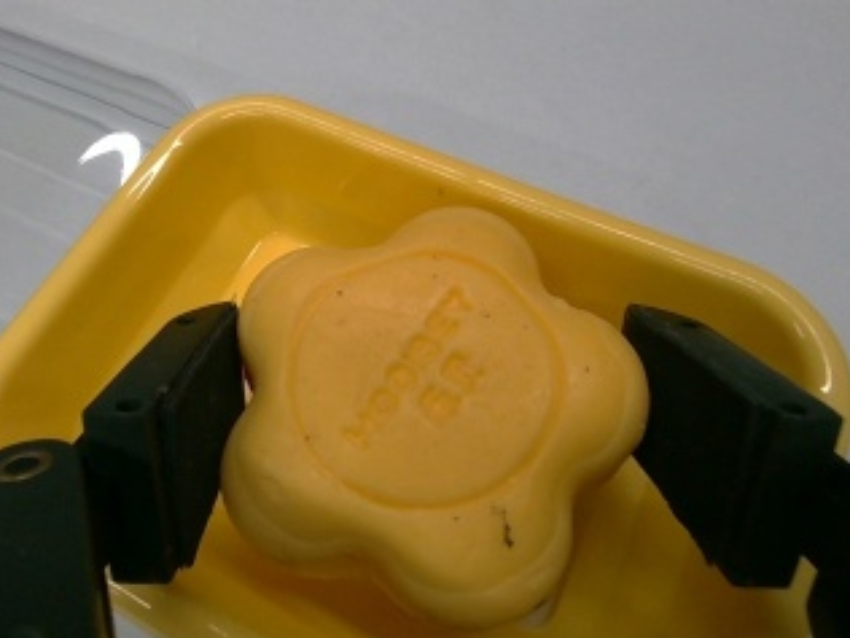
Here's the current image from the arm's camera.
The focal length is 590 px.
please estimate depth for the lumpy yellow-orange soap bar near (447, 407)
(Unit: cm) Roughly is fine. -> In camera coordinates, the lumpy yellow-orange soap bar near (447, 407) has a depth of 8cm.
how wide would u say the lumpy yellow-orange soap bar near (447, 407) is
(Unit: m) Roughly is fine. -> The span of the lumpy yellow-orange soap bar near (447, 407) from edge to edge is 0.06m.
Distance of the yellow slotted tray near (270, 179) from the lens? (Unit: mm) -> The yellow slotted tray near (270, 179) appears at a camera distance of 127mm.
